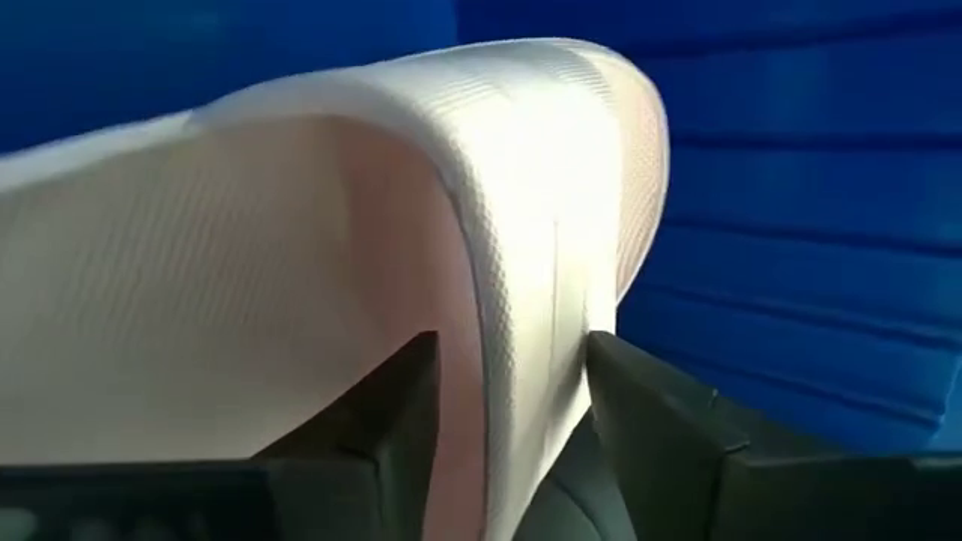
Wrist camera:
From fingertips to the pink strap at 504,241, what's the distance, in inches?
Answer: 1.4 in
